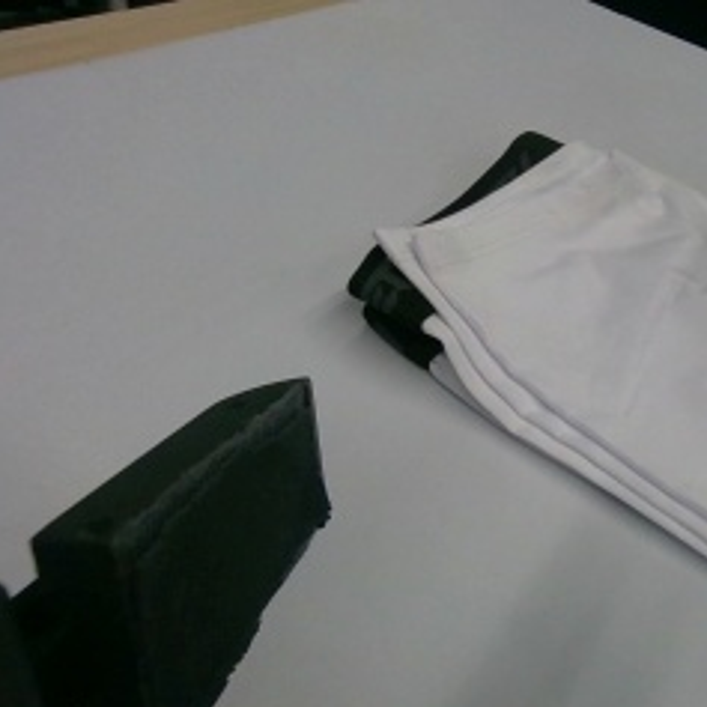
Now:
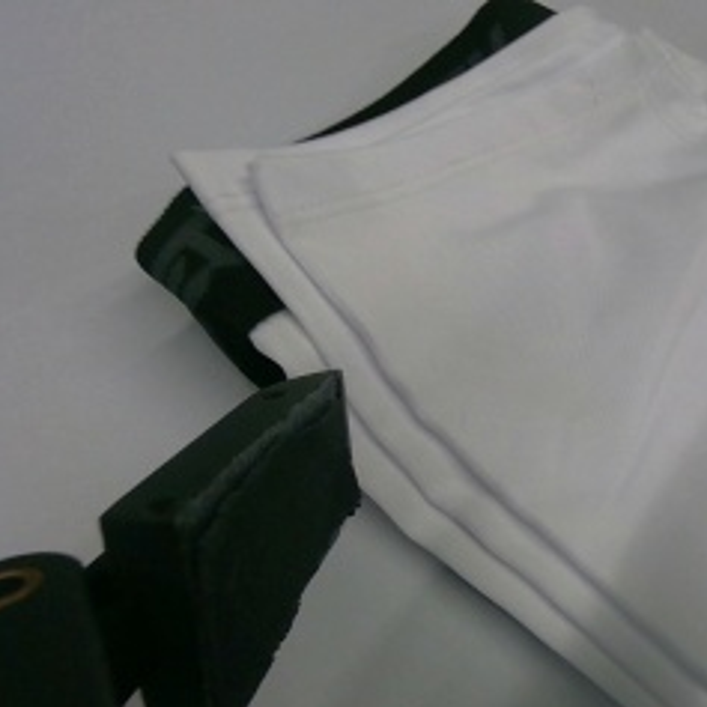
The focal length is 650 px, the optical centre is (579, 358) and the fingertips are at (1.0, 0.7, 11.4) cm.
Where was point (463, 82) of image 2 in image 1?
[510, 188]
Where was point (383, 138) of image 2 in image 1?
[470, 221]
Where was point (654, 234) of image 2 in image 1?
[633, 276]
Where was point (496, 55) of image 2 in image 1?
[528, 171]
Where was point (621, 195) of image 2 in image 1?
[611, 254]
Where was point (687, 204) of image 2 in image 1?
[651, 258]
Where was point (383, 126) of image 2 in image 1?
[468, 214]
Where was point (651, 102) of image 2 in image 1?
[625, 198]
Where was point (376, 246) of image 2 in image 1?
[470, 284]
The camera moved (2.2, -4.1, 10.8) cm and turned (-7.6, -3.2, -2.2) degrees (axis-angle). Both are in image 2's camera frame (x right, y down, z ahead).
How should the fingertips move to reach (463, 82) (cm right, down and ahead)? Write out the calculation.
In image 1: (510, 188)
Lens distortion: small
Corrected for the turn = (510, 188) rotated by (7.6, 3.2, 2.2) degrees = (553, 91)
Disparity in x = 553 - 463 = 90 px
Pixels from centre = 553 - 579 = -26 px
Depth = (focal length × move right - pixels from centre × move ahead) / disparity = (650 × 2.2 - (-26) × 10.8) / 90 = (1430 - (-280.8)) / 90 = 1710.8 / 90 = 19.0 cm
Right of the camera = (x - centre x) × depth / focal length = (463 - 579) × 19.0 / 650 = -3.4 cm
Down from the camera = (y - centre y) × depth / focal length = (82 - 358) × 19.0 / 650 = -8.1 cm
From the fingertips = (right, down, depth) - fingertips = (-3.4, -8.1, 19.0) - (1.0, 0.7, 11.4) = (-4.4, -8.8, 7.6) cm
Between the fingers? no
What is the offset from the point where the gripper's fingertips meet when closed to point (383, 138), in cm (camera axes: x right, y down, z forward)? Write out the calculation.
In image 1: (470, 221)
Lens distortion: small
Corrected for the turn = (470, 221) rotated by (7.6, 3.2, 2.2) degrees = (511, 126)
Disparity in x = 511 - 383 = 128 px
Pixels from centre = 511 - 579 = -68 px
Depth = (focal length × move right - pixels from centre × move ahead) / disparity = (650 × 2.2 - (-68) × 10.8) / 128 = (1430 - (-734.4)) / 128 = 2164.4 / 128 = 16.9 cm
Right of the camera = (x - centre x) × depth / focal length = (383 - 579) × 16.9 / 650 = -5.1 cm
Down from the camera = (y - centre y) × depth / focal length = (138 - 358) × 16.9 / 650 = -5.7 cm
From the fingertips = (right, down, depth) - fingertips = (-5.1, -5.7, 16.9) - (1.0, 0.7, 11.4) = (-6.1, -6.4, 5.5) cm
Between the fingers? no
